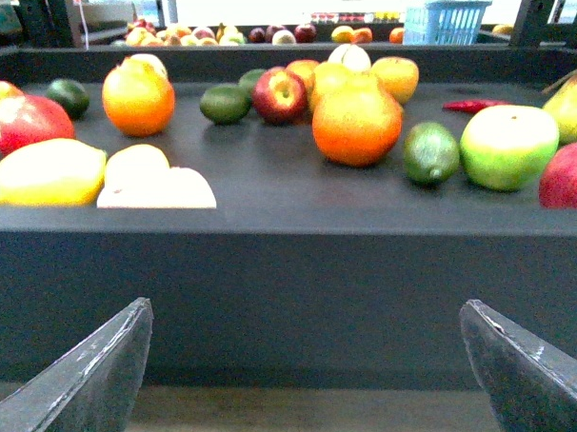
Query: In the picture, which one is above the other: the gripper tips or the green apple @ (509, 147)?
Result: the green apple @ (509, 147)
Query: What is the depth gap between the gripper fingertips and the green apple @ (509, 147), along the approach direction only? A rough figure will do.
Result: 0.25 metres
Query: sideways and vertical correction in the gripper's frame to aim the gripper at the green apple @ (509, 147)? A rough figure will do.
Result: right by 0.20 metres; down by 0.03 metres
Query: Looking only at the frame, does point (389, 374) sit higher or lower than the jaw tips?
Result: lower
